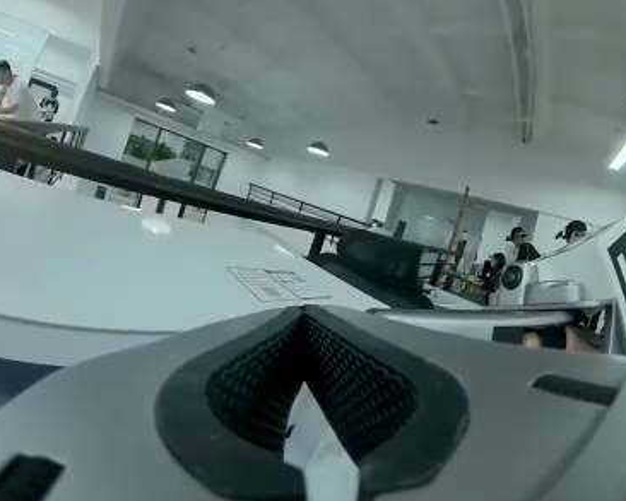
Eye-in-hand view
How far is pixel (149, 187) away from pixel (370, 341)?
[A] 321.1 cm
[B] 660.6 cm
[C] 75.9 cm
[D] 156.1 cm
[C]

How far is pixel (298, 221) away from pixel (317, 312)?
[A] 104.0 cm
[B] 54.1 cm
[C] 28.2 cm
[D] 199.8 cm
[A]

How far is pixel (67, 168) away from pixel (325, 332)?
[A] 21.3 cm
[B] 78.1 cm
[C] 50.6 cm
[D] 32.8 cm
[B]

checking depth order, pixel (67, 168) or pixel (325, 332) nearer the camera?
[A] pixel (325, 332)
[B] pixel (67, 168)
[A]

